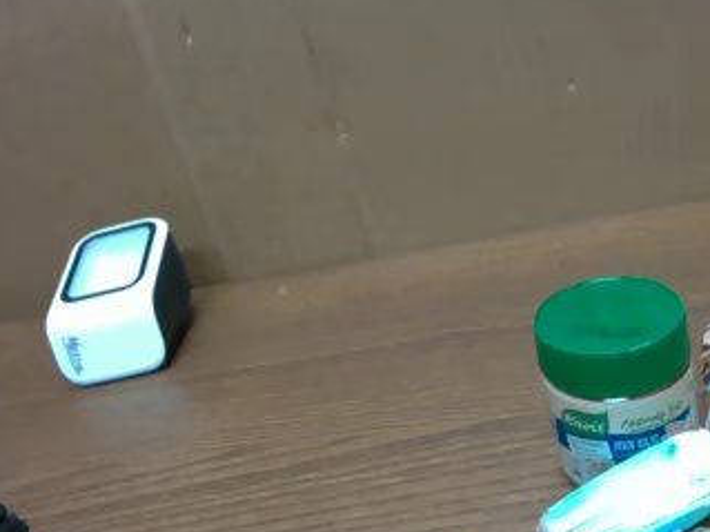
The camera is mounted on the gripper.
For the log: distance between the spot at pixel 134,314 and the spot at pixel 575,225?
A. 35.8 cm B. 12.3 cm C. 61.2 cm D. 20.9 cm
A
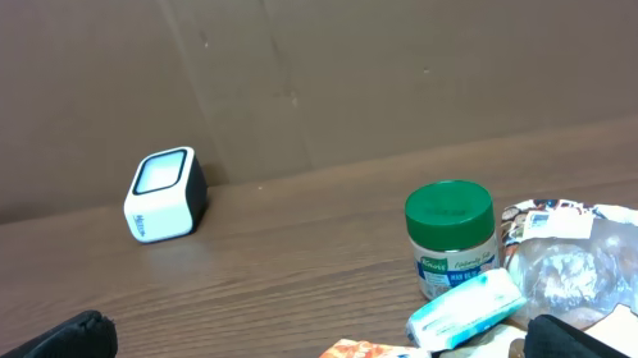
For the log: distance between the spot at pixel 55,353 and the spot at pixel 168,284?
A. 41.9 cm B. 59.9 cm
A
